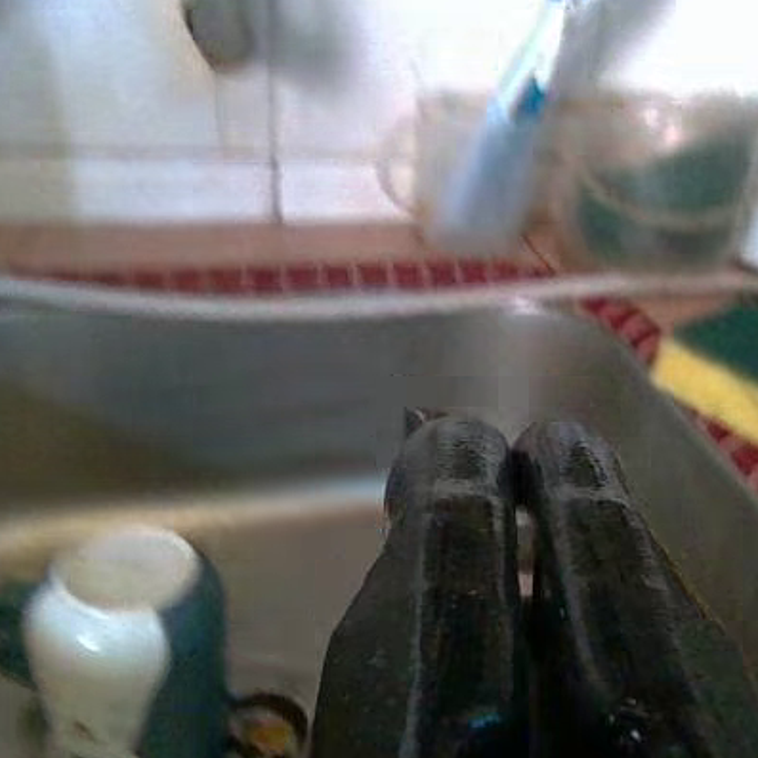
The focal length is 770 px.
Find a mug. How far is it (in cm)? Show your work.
Position in the image: (117, 640)
Endpoints: (44, 712), (224, 620)
Span in pixels = √((224 - 44)² + (712 - 620)²) = 202 px
Actual span ≈ 7.9 cm
Distance from the camera = focal length · actual span / span in pixels = 770 · 7.9 / 202 = 30.1 cm
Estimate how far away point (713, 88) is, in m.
0.470
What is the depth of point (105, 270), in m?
0.388
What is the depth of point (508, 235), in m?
0.437
